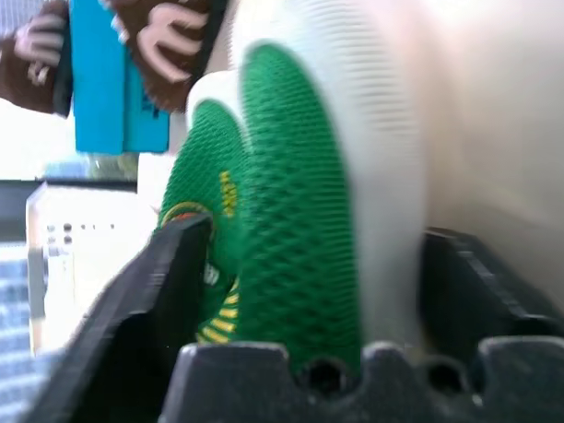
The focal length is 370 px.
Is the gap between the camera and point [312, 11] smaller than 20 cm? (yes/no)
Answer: yes
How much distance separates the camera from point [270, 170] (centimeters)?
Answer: 7.9 cm
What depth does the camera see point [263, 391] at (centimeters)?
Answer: 5.1 cm
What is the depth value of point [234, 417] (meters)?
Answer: 0.048 m
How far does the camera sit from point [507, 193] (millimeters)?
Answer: 100 mm
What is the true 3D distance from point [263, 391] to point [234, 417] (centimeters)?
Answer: 0.5 cm
